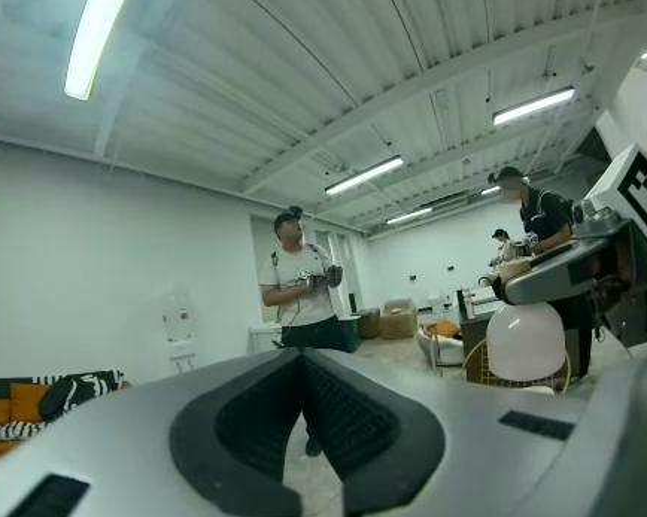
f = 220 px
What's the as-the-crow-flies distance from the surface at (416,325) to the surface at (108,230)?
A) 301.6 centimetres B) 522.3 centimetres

B)

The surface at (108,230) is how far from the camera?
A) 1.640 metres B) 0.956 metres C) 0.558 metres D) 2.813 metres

A)

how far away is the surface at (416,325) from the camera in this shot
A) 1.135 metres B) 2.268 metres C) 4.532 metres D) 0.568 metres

C)

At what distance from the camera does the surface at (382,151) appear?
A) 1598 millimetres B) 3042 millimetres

B)

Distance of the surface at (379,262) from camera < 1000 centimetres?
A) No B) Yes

B)

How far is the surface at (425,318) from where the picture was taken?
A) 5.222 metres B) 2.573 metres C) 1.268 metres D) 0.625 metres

A)

